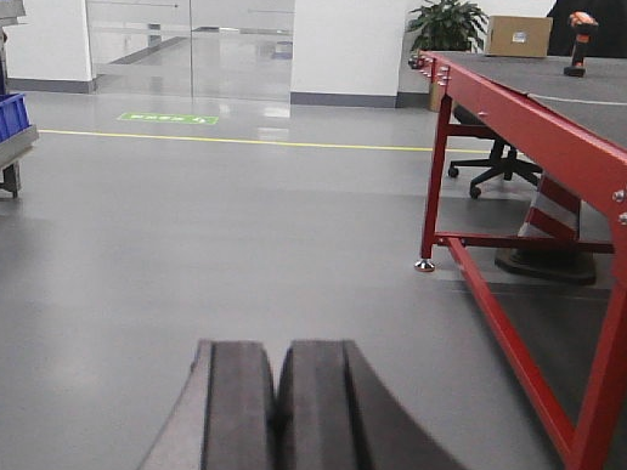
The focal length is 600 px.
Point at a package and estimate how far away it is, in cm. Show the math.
Location: (513, 34)
Edges: (488, 35), (549, 37)
Apparent span = sqrt((549 - 488)^2 + (37 - 35)^2) = 61 px
True span: about 22.9 cm
Distance = focal length * true span / apparent span = 600 * 22.9 / 61 = 225.2 cm
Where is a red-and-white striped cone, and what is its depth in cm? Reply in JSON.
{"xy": [553, 210], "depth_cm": 222.0}
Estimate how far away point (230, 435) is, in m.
0.091
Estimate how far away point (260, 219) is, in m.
2.702
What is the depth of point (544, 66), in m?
2.080
